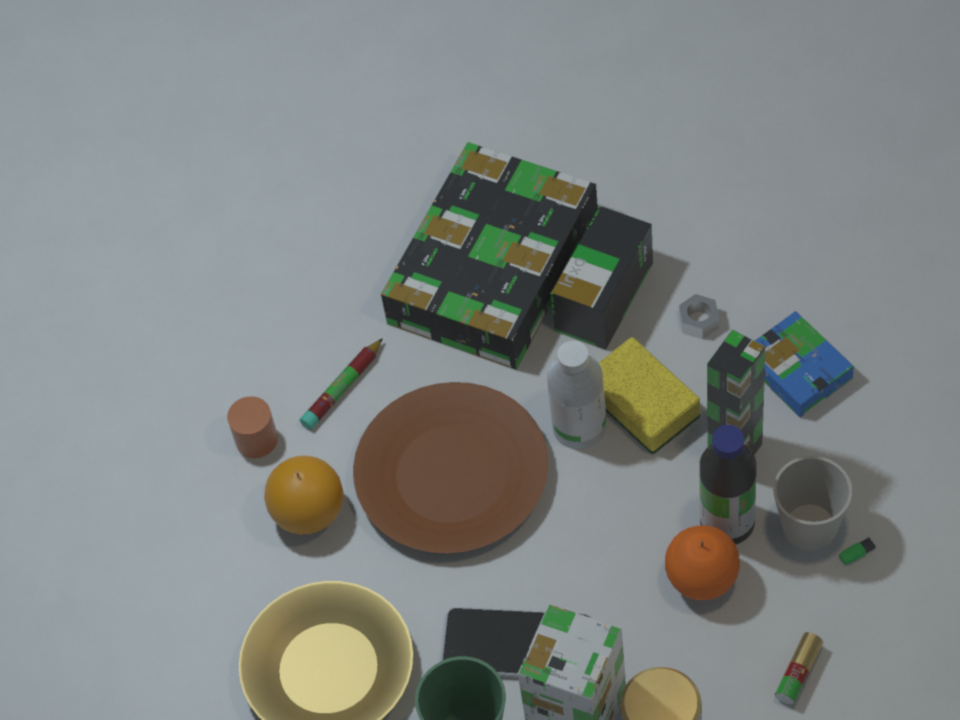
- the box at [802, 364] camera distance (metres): 2.48
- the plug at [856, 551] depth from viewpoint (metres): 2.38
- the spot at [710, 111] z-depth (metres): 2.69
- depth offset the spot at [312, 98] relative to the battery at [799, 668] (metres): 0.44
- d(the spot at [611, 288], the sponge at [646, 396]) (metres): 0.12
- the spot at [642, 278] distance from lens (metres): 2.57
